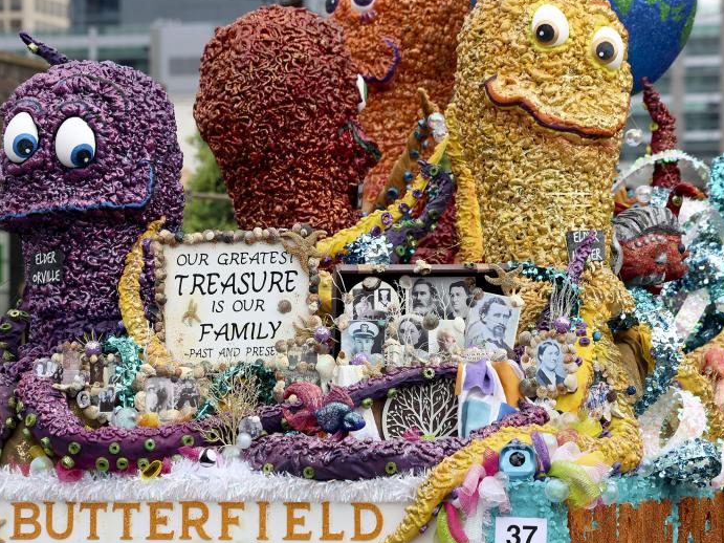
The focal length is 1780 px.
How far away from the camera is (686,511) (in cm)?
959

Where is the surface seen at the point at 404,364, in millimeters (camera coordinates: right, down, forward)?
(219, 474, 9103)

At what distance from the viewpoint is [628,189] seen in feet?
39.5

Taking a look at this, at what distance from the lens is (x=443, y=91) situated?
40.1 ft

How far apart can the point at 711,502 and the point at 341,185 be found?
2805mm

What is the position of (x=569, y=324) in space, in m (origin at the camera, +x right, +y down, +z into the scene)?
(1.08, 0.28, 9.28)

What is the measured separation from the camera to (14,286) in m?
22.5

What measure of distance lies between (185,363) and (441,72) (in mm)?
3552

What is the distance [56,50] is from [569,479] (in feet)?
13.0

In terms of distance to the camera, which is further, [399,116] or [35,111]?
[399,116]

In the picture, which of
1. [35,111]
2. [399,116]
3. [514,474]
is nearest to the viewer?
[514,474]

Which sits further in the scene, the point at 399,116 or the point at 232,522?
the point at 399,116

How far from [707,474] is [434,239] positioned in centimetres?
230

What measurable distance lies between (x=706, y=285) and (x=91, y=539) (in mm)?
4386

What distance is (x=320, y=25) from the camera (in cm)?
1042

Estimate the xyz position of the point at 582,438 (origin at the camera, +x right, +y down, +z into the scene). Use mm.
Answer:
(1074, 816, 8698)

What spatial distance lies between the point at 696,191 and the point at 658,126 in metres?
0.50

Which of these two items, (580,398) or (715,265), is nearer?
(580,398)

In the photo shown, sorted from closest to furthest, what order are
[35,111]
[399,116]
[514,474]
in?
[514,474] → [35,111] → [399,116]

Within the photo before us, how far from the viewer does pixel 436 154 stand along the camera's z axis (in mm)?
10360

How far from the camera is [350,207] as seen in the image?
1069 cm

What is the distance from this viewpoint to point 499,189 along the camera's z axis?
1005 centimetres

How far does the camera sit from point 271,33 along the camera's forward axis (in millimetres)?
10262
